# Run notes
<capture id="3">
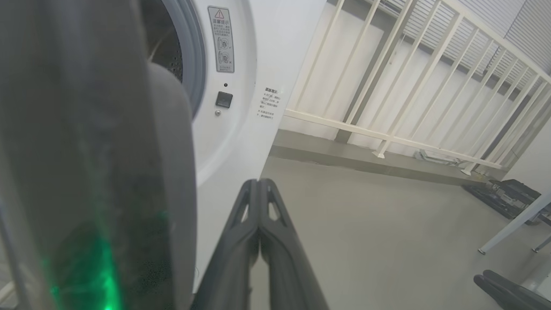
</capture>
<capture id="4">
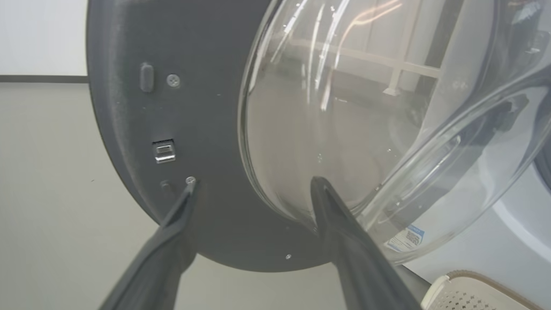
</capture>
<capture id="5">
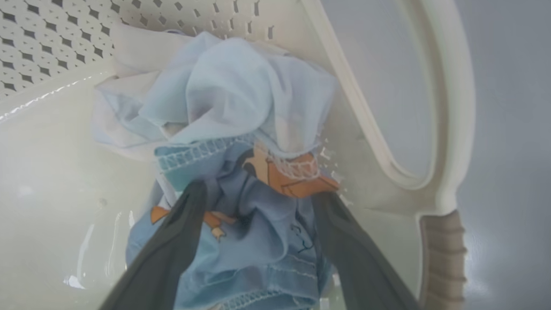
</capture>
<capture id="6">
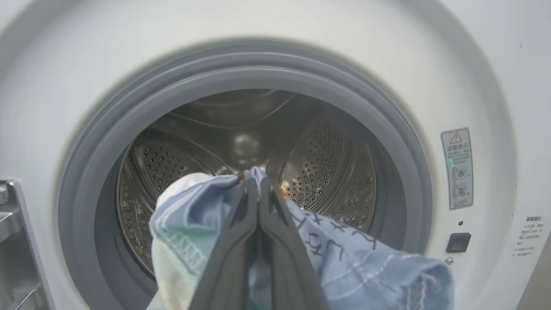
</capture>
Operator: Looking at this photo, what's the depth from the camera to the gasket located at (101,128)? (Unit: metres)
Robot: 0.17
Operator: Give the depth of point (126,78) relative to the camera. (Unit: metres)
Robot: 0.16
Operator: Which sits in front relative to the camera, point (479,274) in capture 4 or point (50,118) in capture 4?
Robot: point (479,274) in capture 4
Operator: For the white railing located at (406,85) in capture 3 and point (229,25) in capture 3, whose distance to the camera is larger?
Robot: white railing located at (406,85) in capture 3
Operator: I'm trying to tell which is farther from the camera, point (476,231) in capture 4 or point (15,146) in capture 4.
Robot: point (15,146) in capture 4
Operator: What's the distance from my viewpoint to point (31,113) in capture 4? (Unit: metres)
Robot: 0.81
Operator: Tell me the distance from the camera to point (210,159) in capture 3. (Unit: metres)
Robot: 0.41
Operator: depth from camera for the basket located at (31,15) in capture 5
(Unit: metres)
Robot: 0.11
